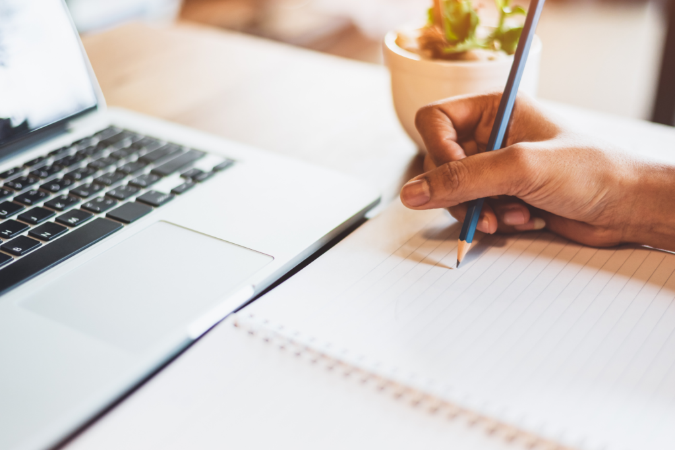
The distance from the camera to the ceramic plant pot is 433 mm.
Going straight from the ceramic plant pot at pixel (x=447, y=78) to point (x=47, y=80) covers 200 mm.
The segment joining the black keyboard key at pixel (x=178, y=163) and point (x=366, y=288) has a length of 133 mm.
